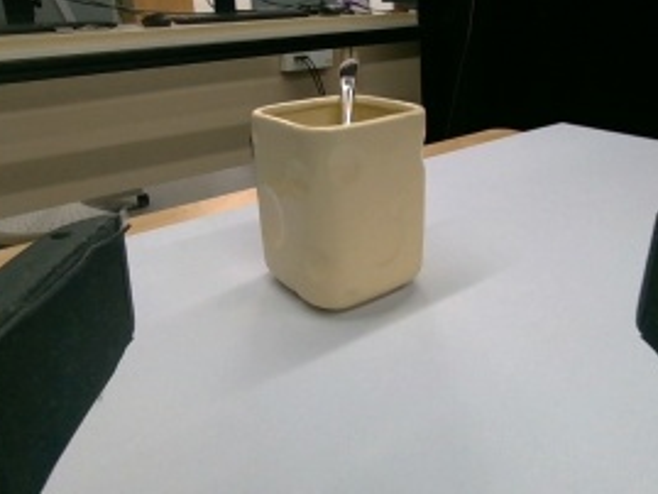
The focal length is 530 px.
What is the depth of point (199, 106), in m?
1.516
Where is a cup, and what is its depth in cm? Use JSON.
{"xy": [341, 199], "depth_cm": 27.3}
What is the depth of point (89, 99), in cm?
134.8
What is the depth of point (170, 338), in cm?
28.8
